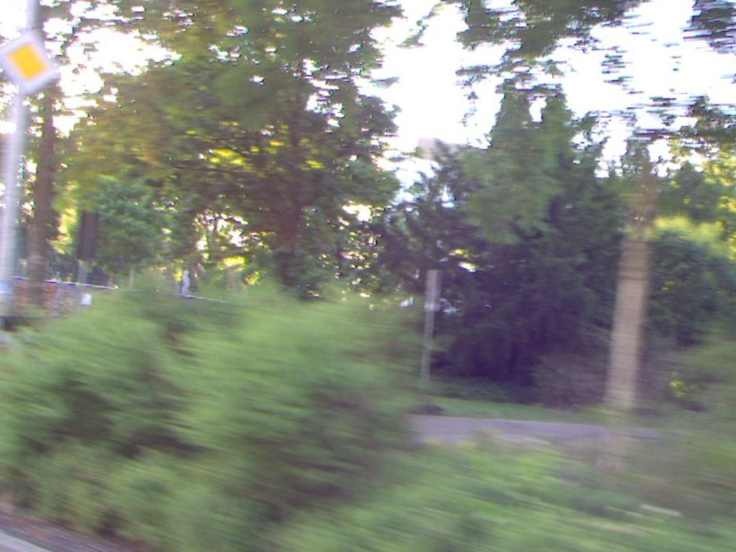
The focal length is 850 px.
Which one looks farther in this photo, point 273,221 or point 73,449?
point 273,221

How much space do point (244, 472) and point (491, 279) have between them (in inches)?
808

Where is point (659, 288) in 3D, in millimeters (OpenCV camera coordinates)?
(10150, 345, 28607)

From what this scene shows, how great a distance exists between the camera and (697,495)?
519 centimetres

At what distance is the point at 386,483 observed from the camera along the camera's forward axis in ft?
17.2

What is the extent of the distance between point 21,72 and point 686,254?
20040 mm

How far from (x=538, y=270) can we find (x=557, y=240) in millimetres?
1118

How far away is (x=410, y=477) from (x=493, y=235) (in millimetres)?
8289

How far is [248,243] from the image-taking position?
2245 centimetres

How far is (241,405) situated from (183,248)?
2131cm

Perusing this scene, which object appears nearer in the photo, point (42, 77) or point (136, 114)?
point (42, 77)

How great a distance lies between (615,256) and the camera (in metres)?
23.2

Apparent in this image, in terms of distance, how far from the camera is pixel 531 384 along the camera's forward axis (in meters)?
27.2

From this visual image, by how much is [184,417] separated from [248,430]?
111 cm

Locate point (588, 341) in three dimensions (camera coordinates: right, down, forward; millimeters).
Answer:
(6090, 1681, 22836)

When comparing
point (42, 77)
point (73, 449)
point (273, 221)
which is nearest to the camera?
point (73, 449)

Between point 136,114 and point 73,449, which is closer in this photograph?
point 73,449

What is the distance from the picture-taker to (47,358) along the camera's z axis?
650 cm

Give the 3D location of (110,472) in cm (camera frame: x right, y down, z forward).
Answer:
(-167, 126, 588)

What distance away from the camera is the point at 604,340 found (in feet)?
74.6

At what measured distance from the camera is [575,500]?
16.4 ft

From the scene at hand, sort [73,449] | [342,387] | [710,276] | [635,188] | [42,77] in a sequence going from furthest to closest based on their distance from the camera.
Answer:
[710,276] → [42,77] → [635,188] → [73,449] → [342,387]

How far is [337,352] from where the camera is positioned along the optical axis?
16.5 feet
